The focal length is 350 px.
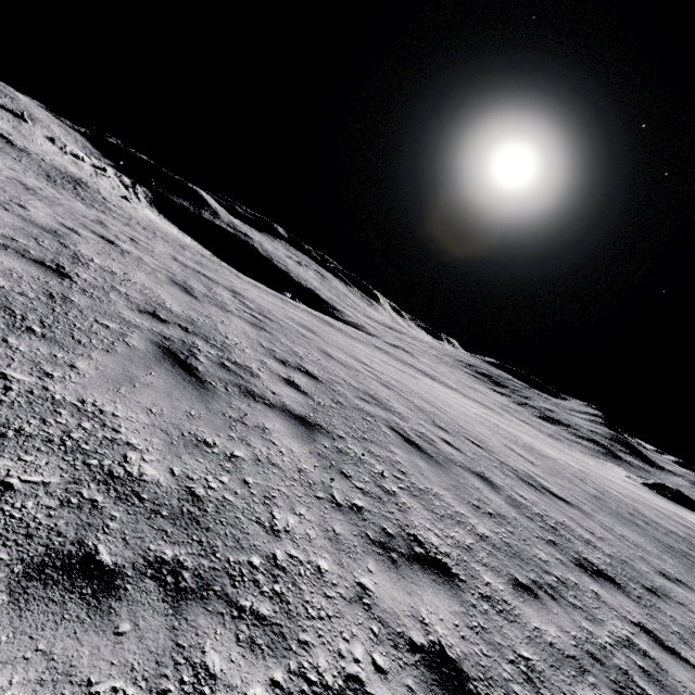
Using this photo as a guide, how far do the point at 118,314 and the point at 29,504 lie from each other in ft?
10.6

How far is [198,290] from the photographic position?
330 inches

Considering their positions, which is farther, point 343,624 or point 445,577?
point 445,577

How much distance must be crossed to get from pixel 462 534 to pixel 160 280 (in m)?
7.02

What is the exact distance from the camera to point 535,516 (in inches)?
249

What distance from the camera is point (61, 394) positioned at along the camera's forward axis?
2.68 meters

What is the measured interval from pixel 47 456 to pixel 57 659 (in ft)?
3.89

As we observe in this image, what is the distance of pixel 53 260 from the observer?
4.96 meters

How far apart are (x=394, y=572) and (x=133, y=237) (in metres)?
12.0

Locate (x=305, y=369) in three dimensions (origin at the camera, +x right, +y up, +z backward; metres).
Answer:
(-0.84, -0.44, -6.94)

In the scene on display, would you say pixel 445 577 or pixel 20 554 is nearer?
pixel 20 554

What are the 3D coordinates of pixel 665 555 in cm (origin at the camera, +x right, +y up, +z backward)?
(829, -543, -907)

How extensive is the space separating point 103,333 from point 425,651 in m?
4.19

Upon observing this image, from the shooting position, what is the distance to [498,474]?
7.71 m

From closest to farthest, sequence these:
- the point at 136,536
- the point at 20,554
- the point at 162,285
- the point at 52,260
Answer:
1. the point at 20,554
2. the point at 136,536
3. the point at 52,260
4. the point at 162,285

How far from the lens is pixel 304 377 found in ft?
21.2

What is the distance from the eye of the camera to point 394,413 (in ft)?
25.2

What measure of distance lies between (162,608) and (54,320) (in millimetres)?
3187

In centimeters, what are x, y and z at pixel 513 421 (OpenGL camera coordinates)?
(2550, -1145, -5350)

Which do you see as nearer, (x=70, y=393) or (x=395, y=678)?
(x=395, y=678)

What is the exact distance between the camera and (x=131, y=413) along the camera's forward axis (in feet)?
9.63

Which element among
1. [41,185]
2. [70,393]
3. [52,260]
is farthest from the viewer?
[41,185]

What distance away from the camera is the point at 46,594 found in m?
1.53
